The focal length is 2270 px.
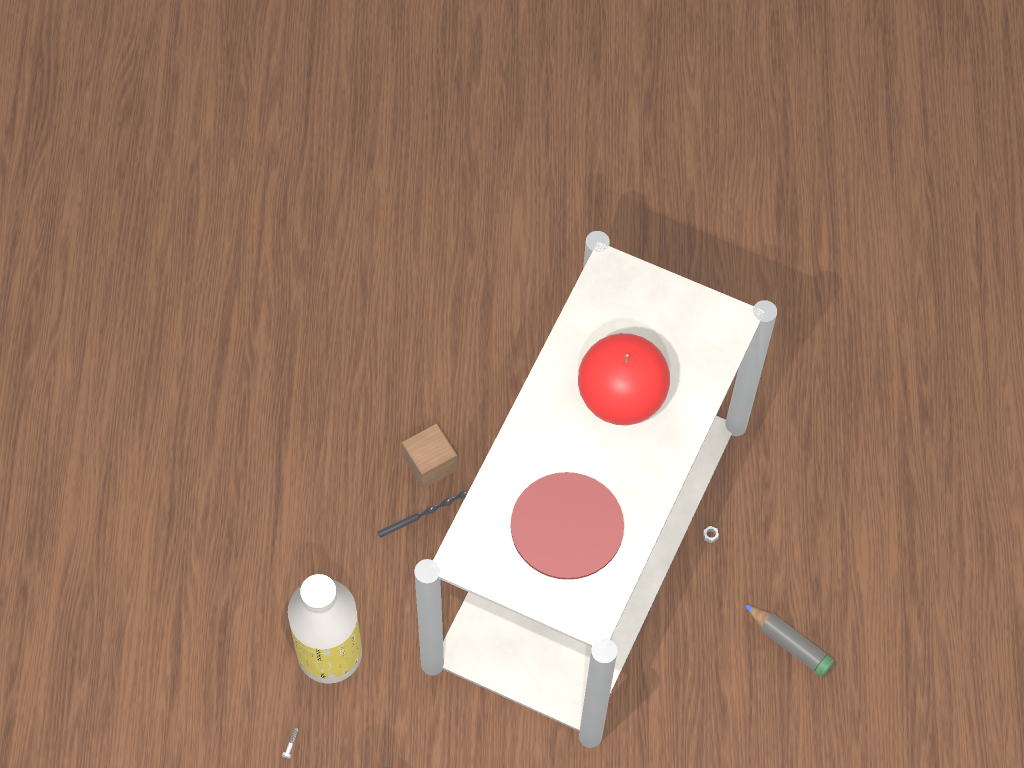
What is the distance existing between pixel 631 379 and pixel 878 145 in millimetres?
581

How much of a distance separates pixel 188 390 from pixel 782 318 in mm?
575

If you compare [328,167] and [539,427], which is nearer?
[539,427]

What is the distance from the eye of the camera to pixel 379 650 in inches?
80.60

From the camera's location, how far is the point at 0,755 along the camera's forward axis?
2.001 metres

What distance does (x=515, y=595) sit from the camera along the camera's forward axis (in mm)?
1816

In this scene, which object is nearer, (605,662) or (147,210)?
(605,662)

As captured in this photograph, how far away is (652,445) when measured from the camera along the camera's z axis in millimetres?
1873

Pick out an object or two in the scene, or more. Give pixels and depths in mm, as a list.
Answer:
- coaster (567, 525): 1838 mm
- cube (429, 455): 2088 mm

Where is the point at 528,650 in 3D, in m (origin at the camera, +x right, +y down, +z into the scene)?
(0.015, 0.240, 2.044)

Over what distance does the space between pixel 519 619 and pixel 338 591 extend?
205 mm

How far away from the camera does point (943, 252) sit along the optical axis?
2229mm

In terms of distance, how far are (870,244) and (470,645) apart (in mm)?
571

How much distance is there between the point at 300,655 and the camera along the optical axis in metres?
1.993

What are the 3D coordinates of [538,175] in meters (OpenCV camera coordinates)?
(0.026, -0.208, 2.259)

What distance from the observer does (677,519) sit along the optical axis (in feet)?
6.889

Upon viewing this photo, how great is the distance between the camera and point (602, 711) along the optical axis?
191.7cm

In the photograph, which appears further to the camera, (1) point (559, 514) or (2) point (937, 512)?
(2) point (937, 512)
